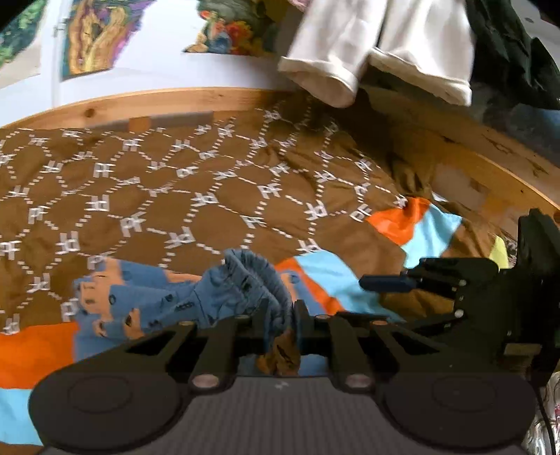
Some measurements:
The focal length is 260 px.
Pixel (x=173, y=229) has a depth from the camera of 11.8 in.
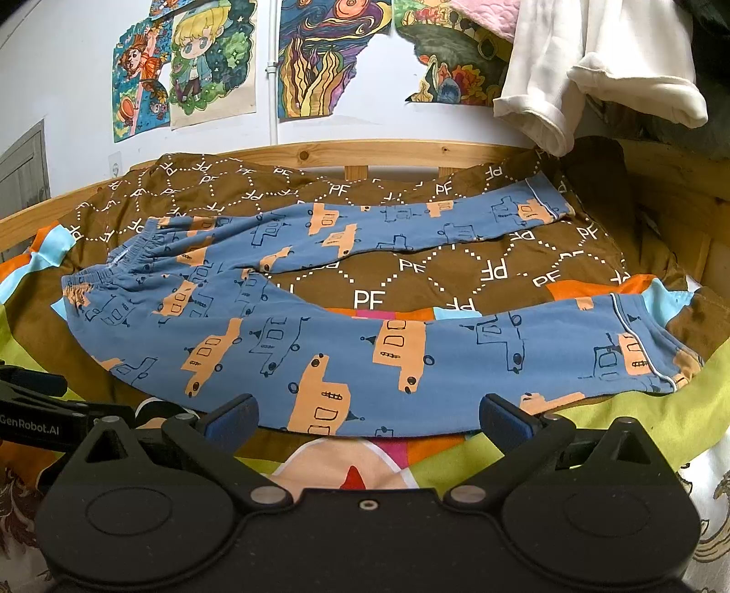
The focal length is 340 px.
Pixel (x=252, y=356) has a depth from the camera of 11.4 in.
